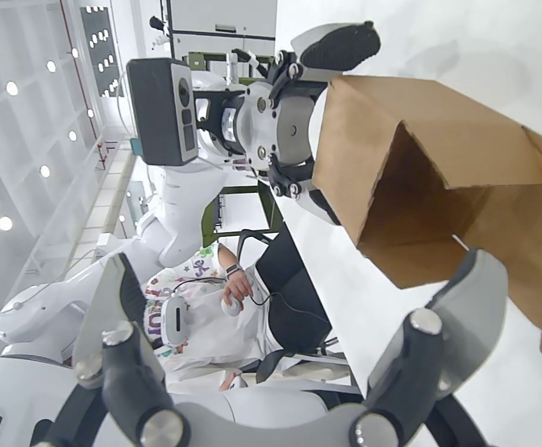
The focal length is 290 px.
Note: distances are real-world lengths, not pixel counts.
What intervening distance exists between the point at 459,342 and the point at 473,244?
0.133 metres

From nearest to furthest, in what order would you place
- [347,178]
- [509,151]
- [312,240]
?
[509,151] → [347,178] → [312,240]

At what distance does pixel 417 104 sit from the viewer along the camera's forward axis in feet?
0.484

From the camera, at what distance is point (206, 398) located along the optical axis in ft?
1.562

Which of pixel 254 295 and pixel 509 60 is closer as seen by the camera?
pixel 509 60

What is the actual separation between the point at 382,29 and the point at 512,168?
190mm

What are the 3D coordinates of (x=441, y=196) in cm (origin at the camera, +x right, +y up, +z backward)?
(11.6, 1.9, -18.8)

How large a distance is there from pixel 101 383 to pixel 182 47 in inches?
67.14

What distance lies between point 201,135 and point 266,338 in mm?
769

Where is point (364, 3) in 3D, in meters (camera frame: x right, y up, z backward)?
(0.088, 0.210, -0.265)

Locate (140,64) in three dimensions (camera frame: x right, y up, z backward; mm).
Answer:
(-80, 97, -175)

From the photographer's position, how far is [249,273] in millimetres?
1040

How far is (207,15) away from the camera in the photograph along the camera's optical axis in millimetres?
1401

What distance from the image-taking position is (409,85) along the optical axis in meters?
0.175

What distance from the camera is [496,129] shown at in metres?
0.137

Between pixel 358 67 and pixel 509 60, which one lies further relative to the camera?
pixel 358 67

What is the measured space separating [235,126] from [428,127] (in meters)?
0.175

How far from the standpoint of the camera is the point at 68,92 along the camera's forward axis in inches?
227.41

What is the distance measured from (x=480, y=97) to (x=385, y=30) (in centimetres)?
12.3

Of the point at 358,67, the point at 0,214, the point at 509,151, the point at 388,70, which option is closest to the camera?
the point at 509,151

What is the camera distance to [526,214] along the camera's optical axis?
14.2cm

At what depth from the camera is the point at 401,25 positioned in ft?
0.726
